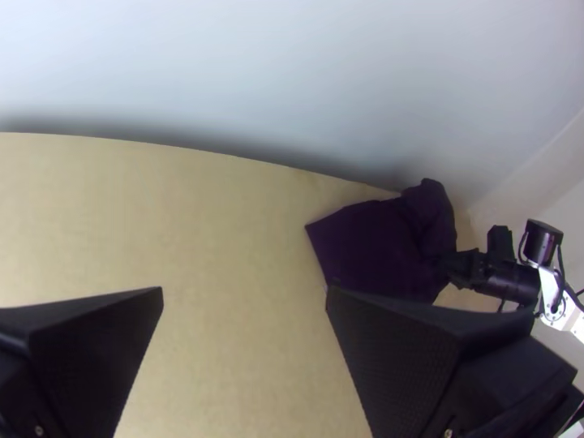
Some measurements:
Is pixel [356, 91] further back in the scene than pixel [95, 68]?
yes
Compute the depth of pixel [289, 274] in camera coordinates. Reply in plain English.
The depth is 336mm.
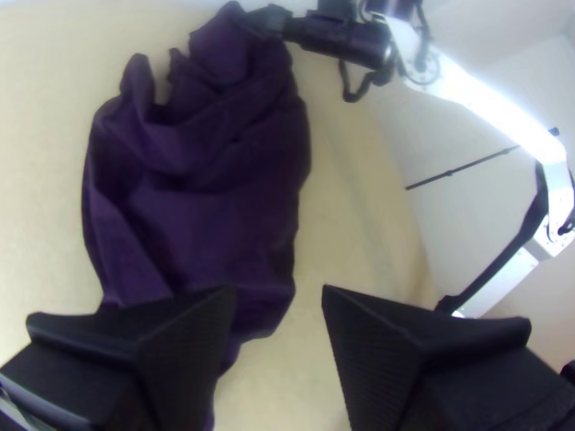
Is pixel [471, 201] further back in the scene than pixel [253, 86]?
yes
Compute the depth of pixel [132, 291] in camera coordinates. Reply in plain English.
The depth is 193mm.
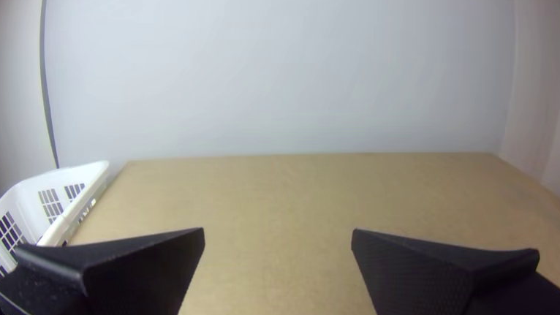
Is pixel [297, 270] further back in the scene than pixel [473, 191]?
no
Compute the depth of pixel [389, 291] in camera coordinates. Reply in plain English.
The depth is 73mm.
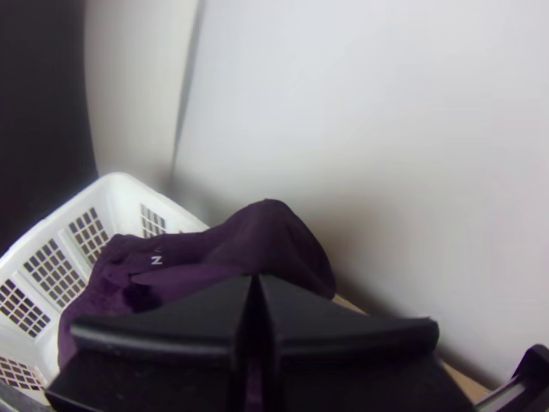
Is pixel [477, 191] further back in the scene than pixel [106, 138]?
no
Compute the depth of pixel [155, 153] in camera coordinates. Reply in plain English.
The depth is 768mm.
